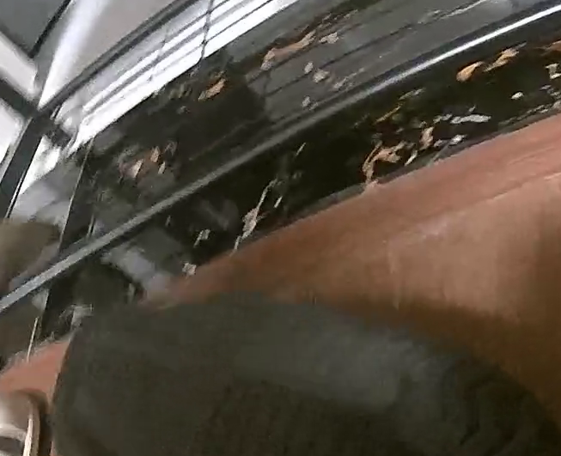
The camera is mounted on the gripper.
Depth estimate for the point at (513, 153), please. roughly 29.6cm
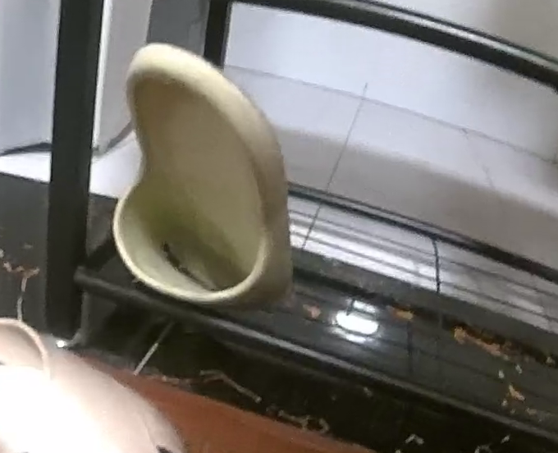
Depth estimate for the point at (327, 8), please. roughly 30.1cm
